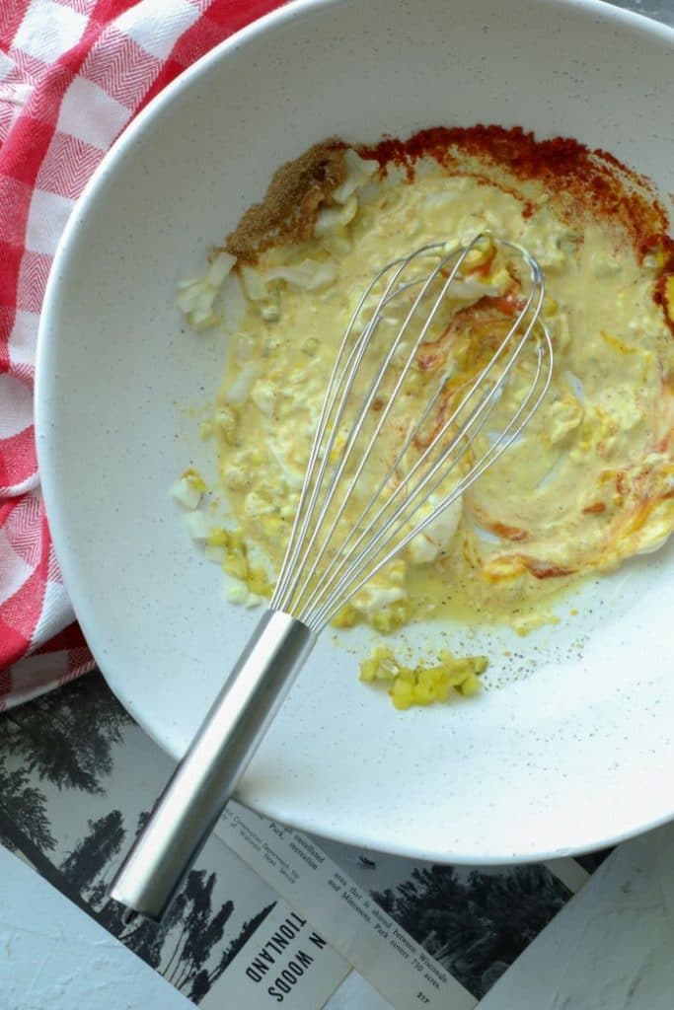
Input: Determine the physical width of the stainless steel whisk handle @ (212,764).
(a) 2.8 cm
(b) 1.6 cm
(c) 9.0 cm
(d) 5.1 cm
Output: b
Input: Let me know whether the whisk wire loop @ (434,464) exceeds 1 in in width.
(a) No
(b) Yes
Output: b
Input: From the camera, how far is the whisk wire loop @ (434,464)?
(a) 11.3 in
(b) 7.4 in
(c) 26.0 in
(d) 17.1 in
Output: d
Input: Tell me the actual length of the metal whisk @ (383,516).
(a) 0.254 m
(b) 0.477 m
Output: a
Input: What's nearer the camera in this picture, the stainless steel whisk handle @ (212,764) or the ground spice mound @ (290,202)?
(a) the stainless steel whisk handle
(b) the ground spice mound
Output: a
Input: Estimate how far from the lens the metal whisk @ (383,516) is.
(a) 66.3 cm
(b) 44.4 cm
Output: b
